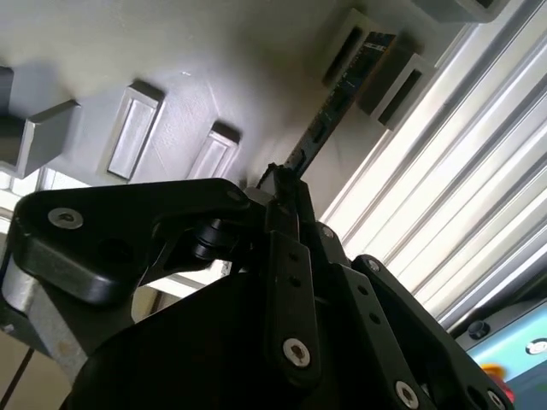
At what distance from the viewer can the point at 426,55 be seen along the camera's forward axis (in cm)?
17.9

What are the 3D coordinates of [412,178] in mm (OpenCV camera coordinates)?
(92, -17, 222)

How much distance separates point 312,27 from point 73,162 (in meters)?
0.156

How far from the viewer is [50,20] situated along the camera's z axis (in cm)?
16.5

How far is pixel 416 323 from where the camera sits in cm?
9.3

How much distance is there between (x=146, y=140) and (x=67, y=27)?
65mm

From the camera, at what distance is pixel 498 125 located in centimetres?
20.5

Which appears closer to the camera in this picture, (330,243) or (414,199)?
(330,243)

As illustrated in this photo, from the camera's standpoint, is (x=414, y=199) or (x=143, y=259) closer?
(x=143, y=259)

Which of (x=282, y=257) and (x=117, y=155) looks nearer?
(x=282, y=257)

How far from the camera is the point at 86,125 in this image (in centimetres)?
19.0

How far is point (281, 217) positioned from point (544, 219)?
22.9 centimetres

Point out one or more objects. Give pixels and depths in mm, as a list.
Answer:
- slotted post (344, 51): 163 mm

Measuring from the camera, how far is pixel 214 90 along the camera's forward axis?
183mm

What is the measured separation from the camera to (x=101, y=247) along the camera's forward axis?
0.069m

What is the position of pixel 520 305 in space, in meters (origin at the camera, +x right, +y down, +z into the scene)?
(0.194, 0.079, 0.262)

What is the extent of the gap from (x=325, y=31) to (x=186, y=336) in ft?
0.529

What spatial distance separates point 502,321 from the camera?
258 millimetres
